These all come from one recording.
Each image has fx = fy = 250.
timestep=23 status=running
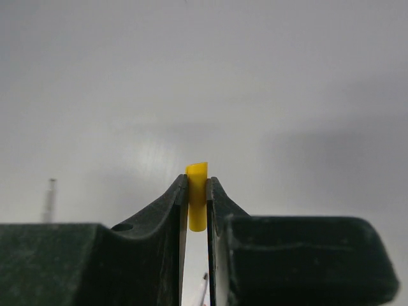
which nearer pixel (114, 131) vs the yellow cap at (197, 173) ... yellow cap at (197, 173)
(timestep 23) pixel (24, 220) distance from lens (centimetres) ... 36
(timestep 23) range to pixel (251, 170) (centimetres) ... 31
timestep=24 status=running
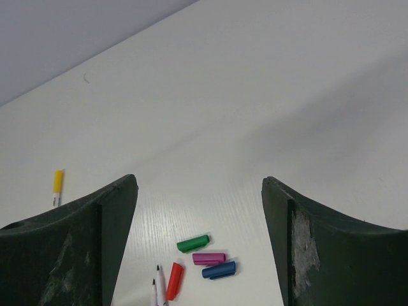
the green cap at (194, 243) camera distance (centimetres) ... 31
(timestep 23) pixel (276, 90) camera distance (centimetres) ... 34
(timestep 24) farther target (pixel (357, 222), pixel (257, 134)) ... pixel (257, 134)
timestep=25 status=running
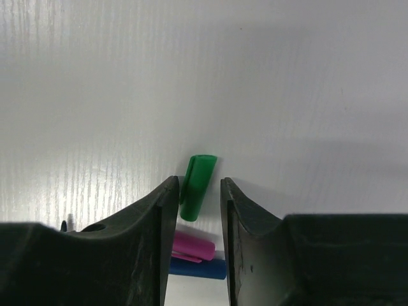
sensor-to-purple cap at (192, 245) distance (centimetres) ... 15
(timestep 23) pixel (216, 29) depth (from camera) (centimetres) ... 40
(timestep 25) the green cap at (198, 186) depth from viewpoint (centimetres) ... 15
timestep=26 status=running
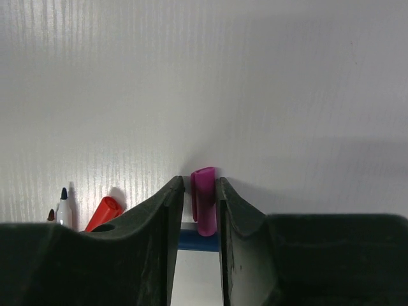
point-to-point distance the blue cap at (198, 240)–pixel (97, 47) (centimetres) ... 12
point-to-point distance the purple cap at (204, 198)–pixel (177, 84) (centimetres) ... 7
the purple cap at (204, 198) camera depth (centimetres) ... 15
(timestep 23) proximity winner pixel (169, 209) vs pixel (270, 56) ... pixel (169, 209)
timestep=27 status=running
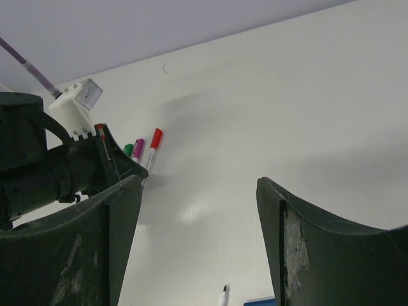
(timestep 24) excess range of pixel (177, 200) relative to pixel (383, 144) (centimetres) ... 6
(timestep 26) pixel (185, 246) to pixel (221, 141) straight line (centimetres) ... 7
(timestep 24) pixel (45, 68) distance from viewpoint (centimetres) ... 56
